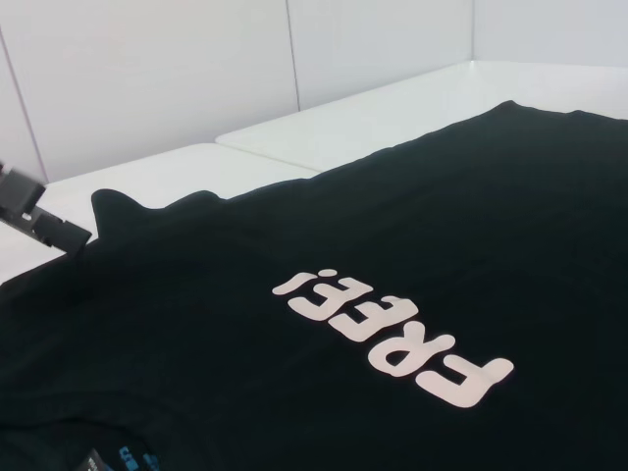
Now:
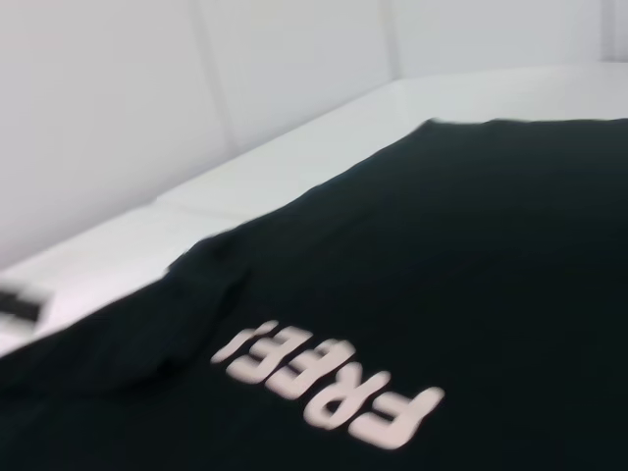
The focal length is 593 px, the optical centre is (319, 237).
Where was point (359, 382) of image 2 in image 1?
[424, 339]
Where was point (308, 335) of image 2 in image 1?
[368, 288]
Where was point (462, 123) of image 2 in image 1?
[541, 111]
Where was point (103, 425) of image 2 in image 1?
[159, 335]
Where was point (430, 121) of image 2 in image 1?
[510, 102]
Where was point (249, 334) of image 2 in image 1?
[310, 275]
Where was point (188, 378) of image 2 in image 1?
[247, 306]
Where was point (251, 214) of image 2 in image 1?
[314, 165]
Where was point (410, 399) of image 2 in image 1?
[478, 366]
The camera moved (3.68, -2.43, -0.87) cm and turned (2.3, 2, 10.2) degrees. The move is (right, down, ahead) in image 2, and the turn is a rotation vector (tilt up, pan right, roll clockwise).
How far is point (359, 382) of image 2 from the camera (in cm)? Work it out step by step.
In image 1: (424, 339)
Lens distortion: small
With the camera's turn undone = (424, 339) rotated by (-2.3, -2, -10.2) degrees = (422, 344)
Disparity in x = 422 − 359 = 63 px
Pixels from centre = 422 − 319 = 103 px
Depth = (focal length × move right − pixels from centre × move ahead) ÷ disparity = (593 × 3.68 − 103 × (-0.87)) ÷ 63 = (2182.24 − (-89.61)) ÷ 63 = 2271.85 ÷ 63 = 36.1 cm
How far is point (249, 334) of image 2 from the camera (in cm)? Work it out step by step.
In image 1: (310, 275)
Lens distortion: small
With the camera's turn undone = (310, 275) rotated by (-2.3, -2, -10.2) degrees = (298, 302)
Disparity in x = 298 − 249 = 49 px
Pixels from centre = 298 − 319 = -21 px
Depth = (focal length × move right − pixels from centre × move ahead) ÷ disparity = (593 × 3.68 − (-21) × (-0.87)) ÷ 49 = (2182.24 − 18.27) ÷ 49 = 2163.97 ÷ 49 = 44.2 cm
